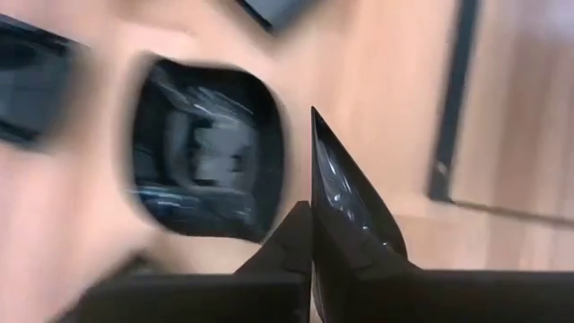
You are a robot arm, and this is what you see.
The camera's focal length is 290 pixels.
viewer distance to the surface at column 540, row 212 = 191 millimeters
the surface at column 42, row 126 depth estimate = 163 millimeters
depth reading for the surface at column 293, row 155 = 181 millimeters
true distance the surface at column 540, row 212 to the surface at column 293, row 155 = 169 millimeters
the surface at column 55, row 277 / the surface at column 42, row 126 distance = 89 millimeters
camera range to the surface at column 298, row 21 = 177 millimeters
